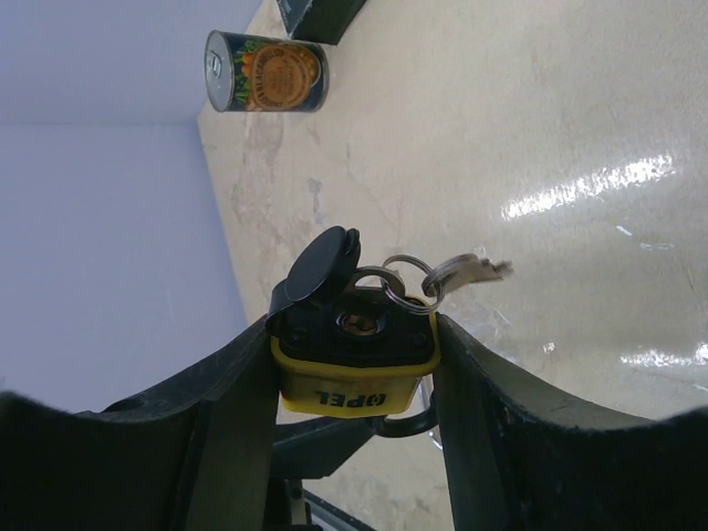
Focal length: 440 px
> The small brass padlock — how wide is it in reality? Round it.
5 cm
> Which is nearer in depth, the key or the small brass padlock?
the small brass padlock
